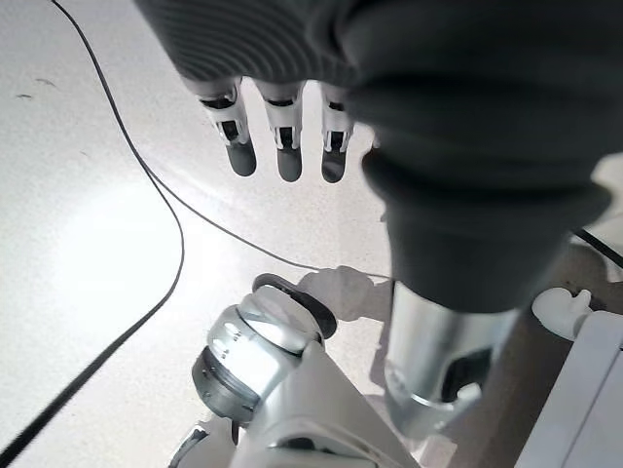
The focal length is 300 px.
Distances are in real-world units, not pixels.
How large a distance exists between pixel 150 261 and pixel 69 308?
17.3 centimetres

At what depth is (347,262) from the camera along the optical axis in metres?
0.65

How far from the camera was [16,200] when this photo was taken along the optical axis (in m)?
0.58

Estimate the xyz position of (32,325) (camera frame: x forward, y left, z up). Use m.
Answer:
(0.579, 0.529, -0.129)

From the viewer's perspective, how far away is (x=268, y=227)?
633 millimetres

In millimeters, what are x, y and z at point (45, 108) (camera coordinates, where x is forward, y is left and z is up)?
(593, 517, 292)

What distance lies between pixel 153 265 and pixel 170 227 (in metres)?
0.08

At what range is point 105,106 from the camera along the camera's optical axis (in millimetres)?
603

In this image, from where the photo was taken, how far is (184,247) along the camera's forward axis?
60.8 centimetres

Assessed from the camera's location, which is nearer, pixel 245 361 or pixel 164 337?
pixel 245 361

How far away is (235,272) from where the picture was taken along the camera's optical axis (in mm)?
617

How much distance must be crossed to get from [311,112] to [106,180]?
1.456ft

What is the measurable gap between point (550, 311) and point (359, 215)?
0.47 metres

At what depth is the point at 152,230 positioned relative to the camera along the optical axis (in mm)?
602

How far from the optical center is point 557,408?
1.814 feet

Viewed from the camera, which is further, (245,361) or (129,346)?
(129,346)

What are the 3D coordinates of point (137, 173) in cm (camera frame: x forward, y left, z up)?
(60.4, 34.1, 16.9)

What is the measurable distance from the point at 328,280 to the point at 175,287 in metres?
0.31

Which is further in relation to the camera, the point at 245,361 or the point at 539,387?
the point at 539,387

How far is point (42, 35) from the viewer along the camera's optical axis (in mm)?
595

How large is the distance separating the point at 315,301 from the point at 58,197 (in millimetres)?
547
